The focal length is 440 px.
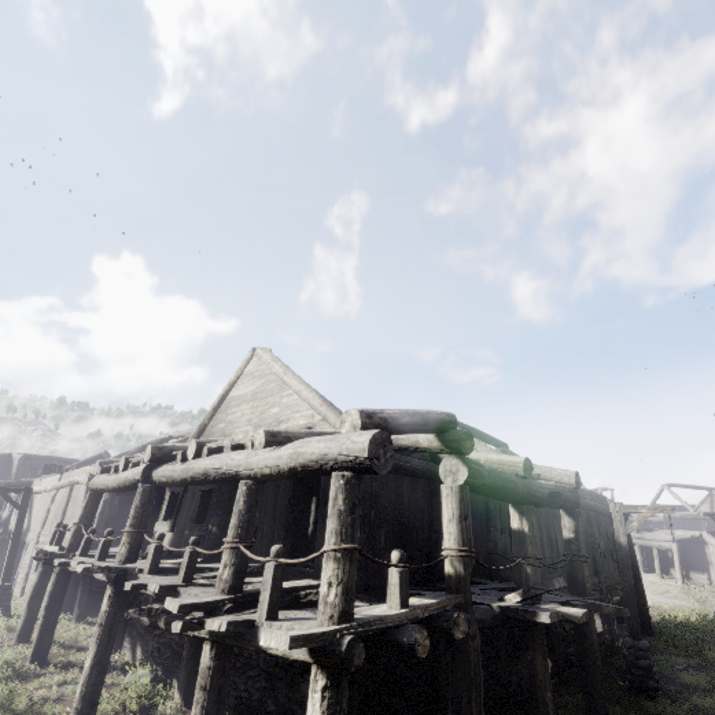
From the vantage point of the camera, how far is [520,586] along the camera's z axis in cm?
770

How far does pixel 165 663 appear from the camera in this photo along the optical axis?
10.1 m

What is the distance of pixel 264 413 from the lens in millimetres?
11947

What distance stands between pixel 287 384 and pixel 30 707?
8.41m

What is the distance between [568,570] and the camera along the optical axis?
9.31 metres

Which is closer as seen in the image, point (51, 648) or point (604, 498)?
point (51, 648)

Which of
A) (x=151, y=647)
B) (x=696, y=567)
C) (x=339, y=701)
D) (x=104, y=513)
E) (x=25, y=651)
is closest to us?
(x=339, y=701)

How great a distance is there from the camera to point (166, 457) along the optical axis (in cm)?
1027

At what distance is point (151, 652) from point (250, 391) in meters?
7.36

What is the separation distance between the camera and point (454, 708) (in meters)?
5.52

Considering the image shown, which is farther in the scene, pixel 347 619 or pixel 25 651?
pixel 25 651

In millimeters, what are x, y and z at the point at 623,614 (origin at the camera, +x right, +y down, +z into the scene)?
(4981, 4872, 7924)

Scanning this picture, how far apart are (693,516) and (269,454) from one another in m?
51.3

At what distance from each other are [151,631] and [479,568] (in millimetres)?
8949

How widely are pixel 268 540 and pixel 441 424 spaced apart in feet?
16.8

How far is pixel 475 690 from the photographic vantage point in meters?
5.54

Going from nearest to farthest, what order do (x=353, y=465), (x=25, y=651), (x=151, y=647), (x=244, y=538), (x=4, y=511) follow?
(x=353, y=465)
(x=244, y=538)
(x=151, y=647)
(x=25, y=651)
(x=4, y=511)

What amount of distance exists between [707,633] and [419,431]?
18573 millimetres

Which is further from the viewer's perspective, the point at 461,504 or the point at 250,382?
the point at 250,382

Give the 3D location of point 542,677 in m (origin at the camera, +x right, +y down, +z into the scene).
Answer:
(3.09, 5.39, 6.96)

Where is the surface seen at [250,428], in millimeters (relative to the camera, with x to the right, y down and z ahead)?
(-3039, 2128, 12256)

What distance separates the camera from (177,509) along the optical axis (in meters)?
13.1

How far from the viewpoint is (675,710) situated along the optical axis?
942 centimetres
